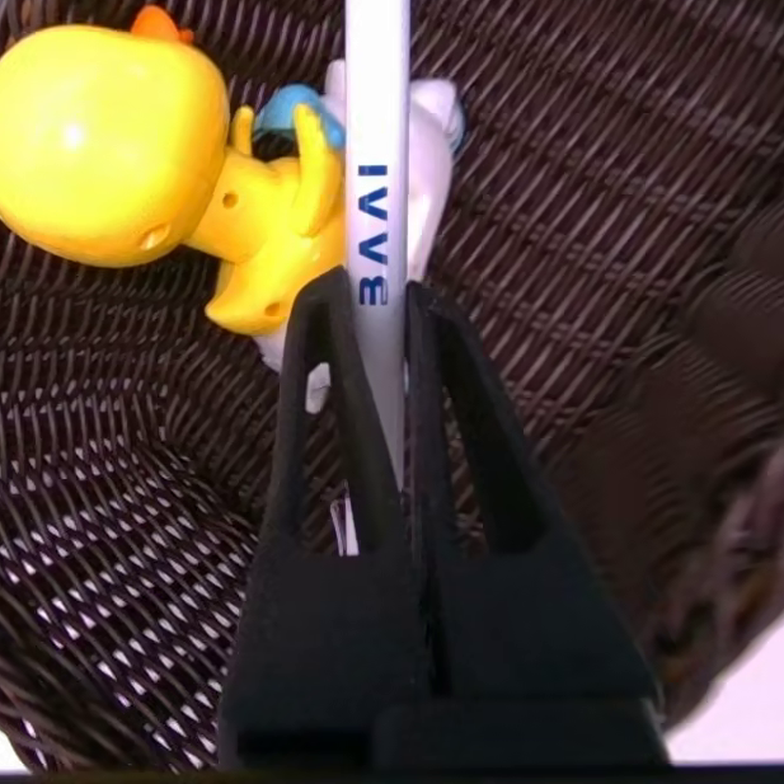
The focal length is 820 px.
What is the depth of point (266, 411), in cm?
27.7
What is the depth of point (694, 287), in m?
0.210
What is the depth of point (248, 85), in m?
0.250
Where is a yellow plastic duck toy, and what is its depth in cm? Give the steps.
Position in the image: (120, 172)
Opposite edges: (78, 261), (210, 61)
Size in the image = sqrt((210 - 78)^2 + (261 - 61)^2) = 240 px
True size: about 5.2 cm
Distance from the camera = focal length * true size / size in the image = 820 * 5.2 / 240 = 17.8 cm
